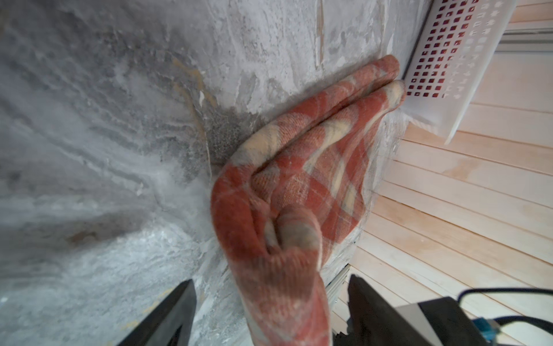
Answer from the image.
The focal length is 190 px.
### Which side of the image centre has room free of the white basket at (465, 25), left or right?
[1] right [2] left
2

### Which way should the white basket at (465, 25) be pushed to move it toward the nearest side edge of the photo, right or left?
[1] left [2] right
2

